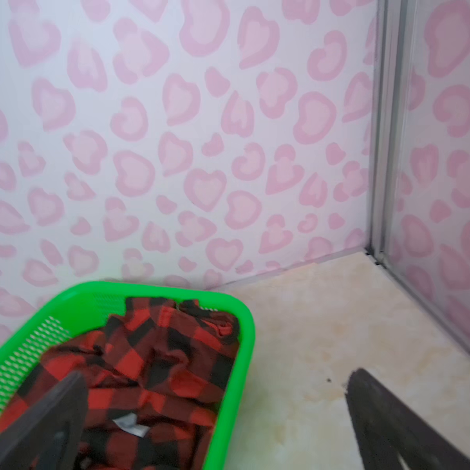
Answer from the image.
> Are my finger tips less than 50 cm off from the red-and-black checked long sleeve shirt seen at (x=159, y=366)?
yes
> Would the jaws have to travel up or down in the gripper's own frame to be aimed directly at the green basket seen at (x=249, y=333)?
down
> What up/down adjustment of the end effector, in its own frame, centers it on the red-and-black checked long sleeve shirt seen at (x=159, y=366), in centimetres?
20.2 cm down
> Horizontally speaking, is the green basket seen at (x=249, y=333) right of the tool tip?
yes
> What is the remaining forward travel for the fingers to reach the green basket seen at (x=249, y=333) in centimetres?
~16.5 cm
